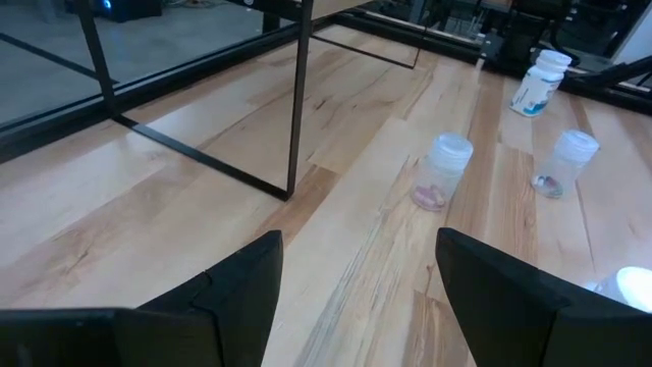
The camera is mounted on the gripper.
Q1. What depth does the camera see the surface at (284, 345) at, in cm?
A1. 18.4 cm

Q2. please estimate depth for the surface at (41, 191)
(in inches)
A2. 9.5 in

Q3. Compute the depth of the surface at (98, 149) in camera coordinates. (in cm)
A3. 28.6 cm

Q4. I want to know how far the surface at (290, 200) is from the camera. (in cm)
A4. 27.4 cm

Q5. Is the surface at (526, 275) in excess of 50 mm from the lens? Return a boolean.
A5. true

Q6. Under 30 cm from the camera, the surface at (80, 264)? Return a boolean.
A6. true

